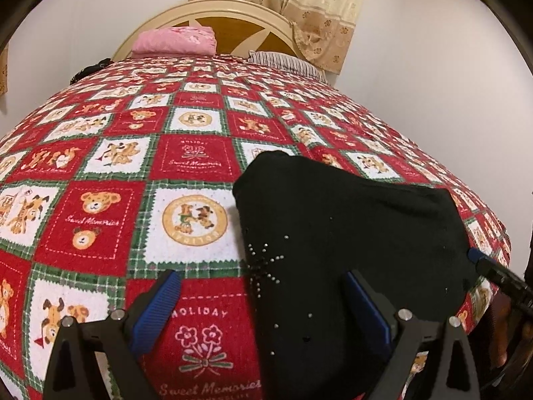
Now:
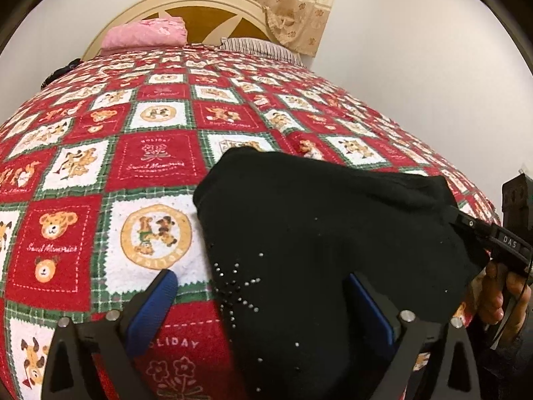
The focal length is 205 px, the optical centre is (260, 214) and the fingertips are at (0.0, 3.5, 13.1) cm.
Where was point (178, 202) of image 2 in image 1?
[216, 195]
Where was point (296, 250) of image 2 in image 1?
[317, 239]
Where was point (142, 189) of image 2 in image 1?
[183, 180]
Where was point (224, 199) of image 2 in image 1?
[260, 194]
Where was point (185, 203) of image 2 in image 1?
[223, 196]
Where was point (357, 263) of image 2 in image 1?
[363, 259]
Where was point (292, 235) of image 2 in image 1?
[315, 227]
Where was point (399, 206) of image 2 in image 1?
[406, 212]
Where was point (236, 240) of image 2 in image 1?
[269, 227]
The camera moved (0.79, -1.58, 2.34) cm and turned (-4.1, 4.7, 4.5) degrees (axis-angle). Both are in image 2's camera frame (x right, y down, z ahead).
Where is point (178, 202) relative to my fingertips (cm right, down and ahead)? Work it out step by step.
In image 1: (216, 195)
Lens distortion: too large to triangulate
Depth by eye: about 14.5 cm
Right of the camera: about -6.1 cm
Down from the camera: about -0.8 cm
Offset = (right, down, depth) - fingertips = (-6.1, -0.8, 14.5) - (0.0, 3.5, 13.1) = (-6.1, -4.3, 1.4) cm
Between the fingers? no
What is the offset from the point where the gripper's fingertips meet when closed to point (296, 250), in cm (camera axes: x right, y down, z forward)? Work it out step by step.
In image 1: (317, 239)
Lens distortion: small
Without the rotation = (317, 239) rotated by (4.1, -4.7, -4.5) degrees = (300, 220)
Disparity in y = 220 - 250 = -30 px
Pixels from centre = 220 - 214 = 6 px
Depth = (focal length * move down - pixels from centre * move ahead) / disparity = (205 * (-1.58) - 6 * 2.34) / (-30) = (-323.9 - 14.04) / (-30) = -337.94 / (-30) = 11.3 cm
Right of the camera = (x - centre x) * depth / focal length = (296 - 260) * 11.3 / 205 = 2.0 cm
Down from the camera = (y - centre y) * depth / focal length = (250 - 214) * 11.3 / 205 = 2.0 cm
Offset = (right, down, depth) - fingertips = (2.0, 2.0, 11.3) - (0.0, 3.5, 13.1) = (2.0, -1.5, -1.8) cm
Between the fingers? no
